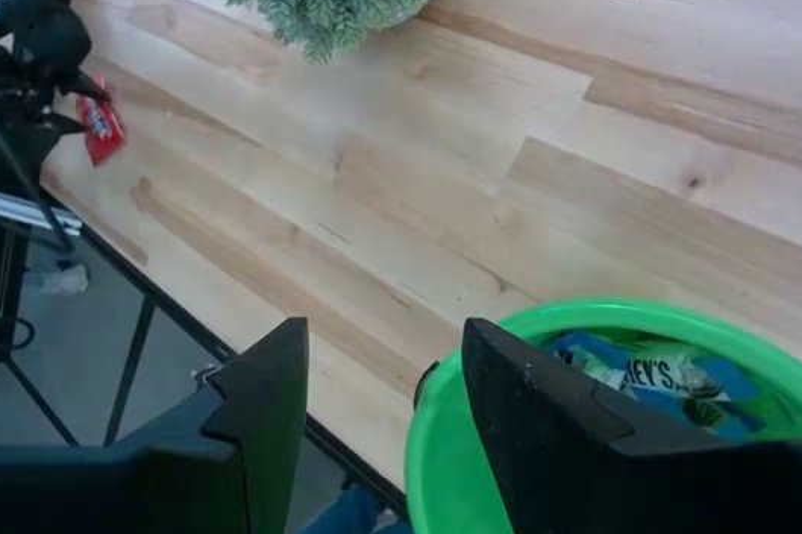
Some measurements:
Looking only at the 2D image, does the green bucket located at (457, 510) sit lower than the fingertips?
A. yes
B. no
A
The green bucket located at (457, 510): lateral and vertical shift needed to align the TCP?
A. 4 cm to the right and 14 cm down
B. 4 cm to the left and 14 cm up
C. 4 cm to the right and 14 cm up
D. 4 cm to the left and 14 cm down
A
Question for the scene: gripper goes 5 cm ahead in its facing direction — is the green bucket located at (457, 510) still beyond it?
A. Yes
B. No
A
